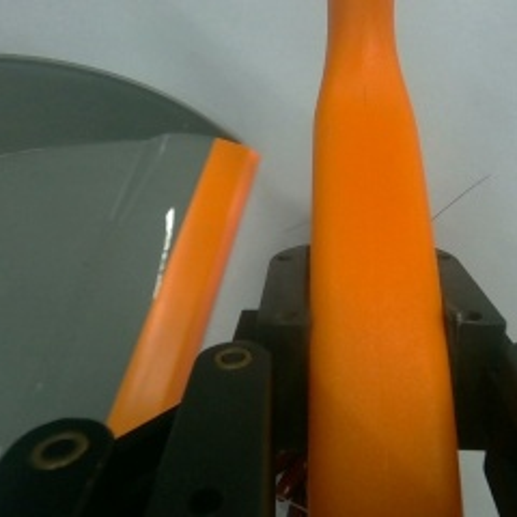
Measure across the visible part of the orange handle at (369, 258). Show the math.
Physical span ≈ 2.3 cm
Edge pixels: (311, 258), (434, 258)
Span in pixels = 434 - 311 = 123 px
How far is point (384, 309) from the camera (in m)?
0.080
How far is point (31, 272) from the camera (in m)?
0.156
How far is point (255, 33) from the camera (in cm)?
20.4
